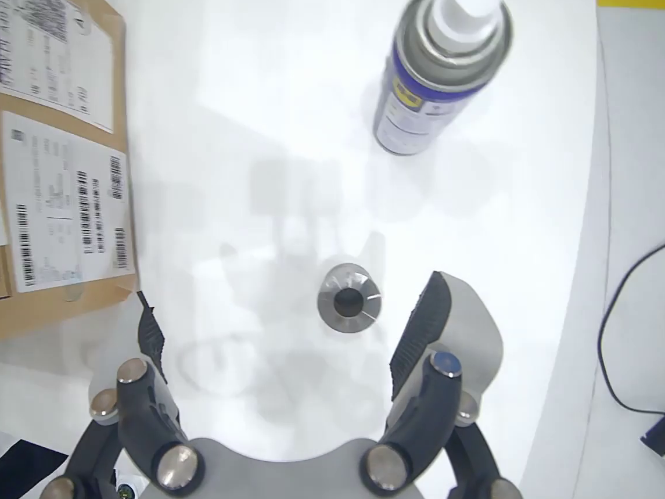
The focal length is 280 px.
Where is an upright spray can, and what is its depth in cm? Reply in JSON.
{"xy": [442, 66], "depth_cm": 9.9}
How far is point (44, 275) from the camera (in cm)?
16.7
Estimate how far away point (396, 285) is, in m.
0.215
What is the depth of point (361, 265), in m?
0.217
